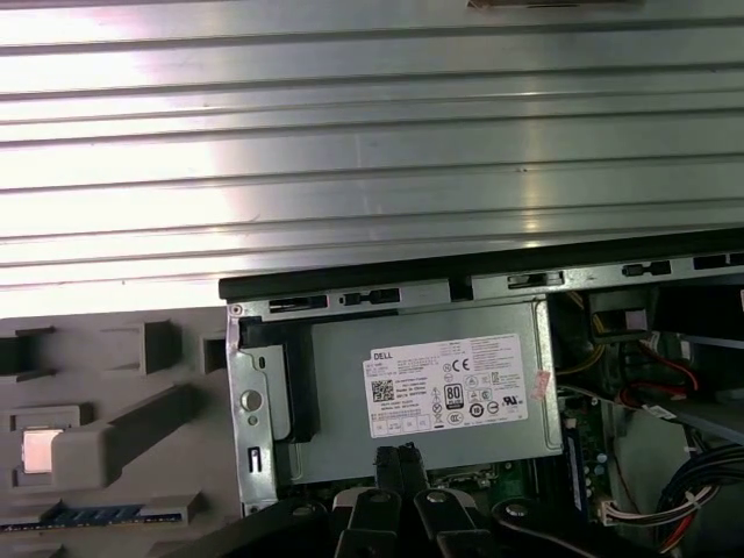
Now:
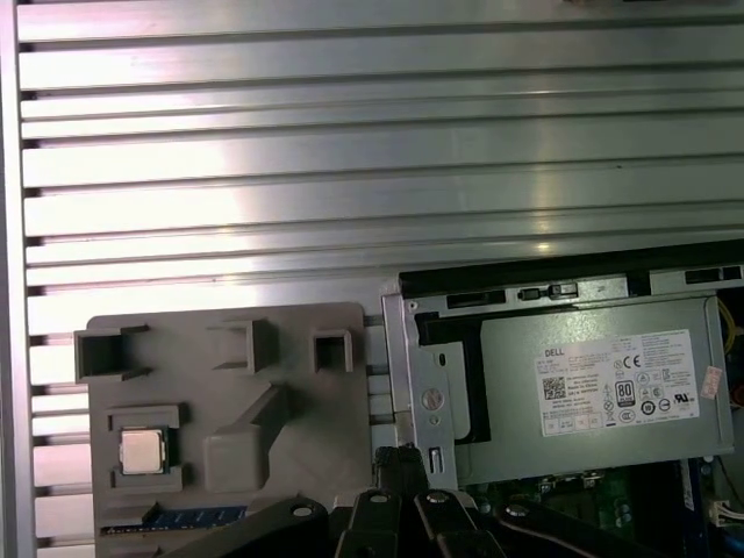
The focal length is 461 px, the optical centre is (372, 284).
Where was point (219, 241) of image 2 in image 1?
[126, 245]
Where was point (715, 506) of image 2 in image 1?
[603, 506]
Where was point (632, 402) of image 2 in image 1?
[461, 405]
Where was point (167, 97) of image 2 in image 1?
[76, 104]
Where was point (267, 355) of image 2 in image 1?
[170, 356]
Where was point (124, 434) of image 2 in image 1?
[27, 433]
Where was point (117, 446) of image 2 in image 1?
[19, 446]
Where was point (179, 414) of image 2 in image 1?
[80, 414]
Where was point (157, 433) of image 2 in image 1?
[59, 432]
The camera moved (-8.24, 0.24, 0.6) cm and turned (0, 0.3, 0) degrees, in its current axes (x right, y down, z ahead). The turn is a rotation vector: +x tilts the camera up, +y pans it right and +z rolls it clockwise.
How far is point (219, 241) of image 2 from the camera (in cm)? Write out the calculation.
Same point in image 1: (126, 245)
Lens distortion: small
With the camera's turn undone = (126, 245) rotated by (0, -0.3, 0) degrees = (123, 245)
Disparity in x = 123 - 219 = -96 px
Pixels from centre = 123 - 372 = -249 px
Depth = (focal length * move right - pixels from centre * move ahead) / disparity = (461 * (-8.24) - (-249) * 0.6) / (-96) = (-3798.64 - (-149.4)) / (-96) = -3649.24 / (-96) = 38.0 cm
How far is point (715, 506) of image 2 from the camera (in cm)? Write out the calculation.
Same point in image 1: (603, 506)
Lens distortion: small
With the camera's turn undone = (603, 506) rotated by (0, -0.3, 0) degrees = (600, 505)
Disparity in x = 600 - 715 = -115 px
Pixels from centre = 600 - 372 = 228 px
Depth = (focal length * move right - pixels from centre * move ahead) / disparity = (461 * (-8.24) - 228 * 0.6) / (-115) = (-3798.64 - 136.8) / (-115) = -3935.44 / (-115) = 34.2 cm
